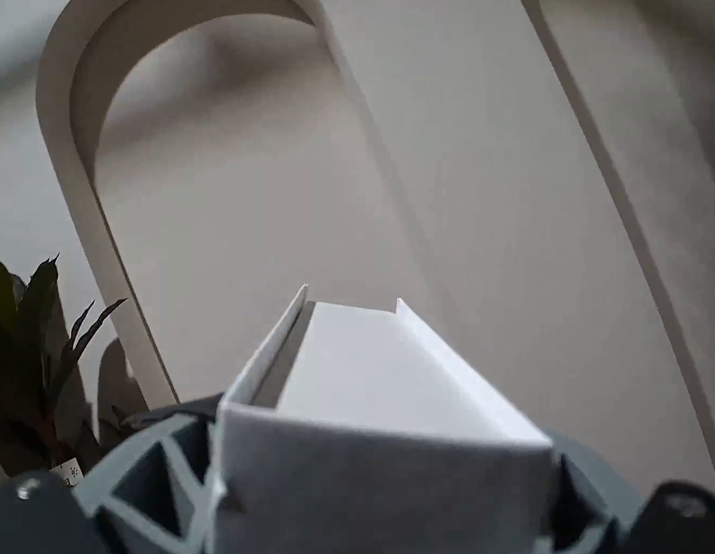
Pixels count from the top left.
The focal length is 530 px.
Operator: How far into the scene is the point at (312, 88), counting from the camera in feet?
Robot: 4.8 ft
Operator: Can you estimate how far the point at (87, 193) is from the point at (618, 258) in feet?
Robot: 4.7 ft
Operator: Where along the depth axis is the point at (150, 6), counting from the camera in feet?
Robot: 4.8 ft
Operator: How far is it from the point at (198, 86) over to the point at (312, 88) in feet?
Robot: 1.1 ft
Operator: Say the depth of the point at (70, 319). [feet]
Robot: 4.1 ft
Operator: How far back from the lens is the point at (198, 86) in feet?
Robot: 4.8 ft
Operator: Checking: how far is the point at (87, 193) from my camera right now in feet?
Robot: 4.6 ft
